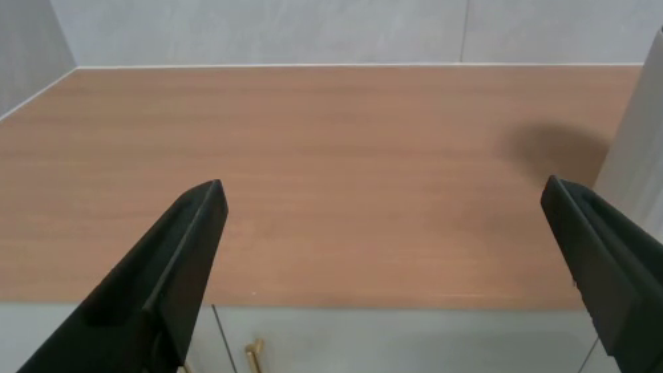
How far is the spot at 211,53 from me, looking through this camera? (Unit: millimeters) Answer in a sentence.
In camera coordinates, the spot at 211,53 has a depth of 877 millimeters.
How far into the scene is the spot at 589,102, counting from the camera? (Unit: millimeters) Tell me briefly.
The spot at 589,102 sits 670 millimeters from the camera.
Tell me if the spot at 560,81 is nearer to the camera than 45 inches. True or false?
true
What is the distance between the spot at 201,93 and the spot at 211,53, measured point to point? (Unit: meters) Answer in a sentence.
The direct distance between the spot at 201,93 and the spot at 211,53 works out to 0.151 meters.
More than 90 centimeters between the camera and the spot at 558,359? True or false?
false
